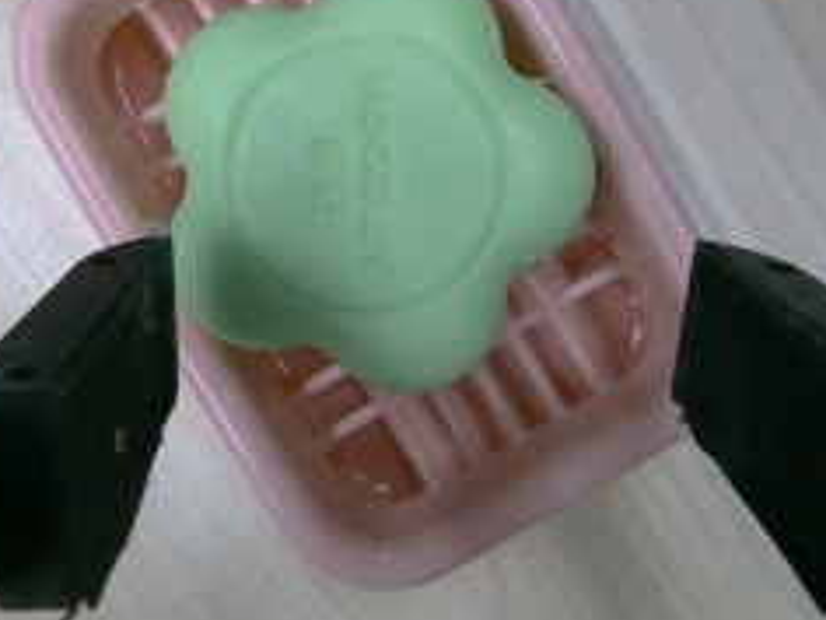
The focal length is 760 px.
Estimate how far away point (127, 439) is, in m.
0.08
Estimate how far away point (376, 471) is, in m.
0.14
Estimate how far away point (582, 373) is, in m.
0.14
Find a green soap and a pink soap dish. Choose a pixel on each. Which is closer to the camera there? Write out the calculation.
Green soap: pixel (393, 166), depth ~ 10.5 cm
Pink soap dish: pixel (400, 478), depth ~ 14.5 cm
Compare the depths: 10.5 < 14.5
Closer: green soap
